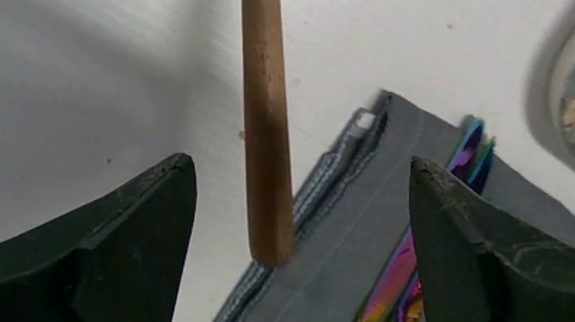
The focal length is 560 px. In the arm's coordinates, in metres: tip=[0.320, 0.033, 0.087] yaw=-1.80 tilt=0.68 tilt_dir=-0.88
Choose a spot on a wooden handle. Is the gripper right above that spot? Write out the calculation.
Wooden handle: at (269, 189)
Where the gripper would land: (271, 139)
Offset right in the image ≈ -0.003 m
Offset up in the image ≈ -0.014 m
Image right, in the arm's axes = (cos(yaw), sin(yaw)) = (cos(-1.80), sin(-1.80)) = (-0.227, -0.974)
Image up, in the arm's axes = (-sin(yaw), cos(yaw)) = (0.974, -0.227)
Move = offset right · image right + offset up · image up = -0.003 · (-0.227, -0.974) + (-0.014) · (0.974, -0.227) = (-0.013, 0.006) m
Goal = tip + move = (0.320, 0.033) + (-0.013, 0.006) = (0.307, 0.039) m
Distance to move = √((-0.013)² + 0.006²) = 0.014 m
Lined up (within 0.02 m)? 0.014 < 0.02, so yes
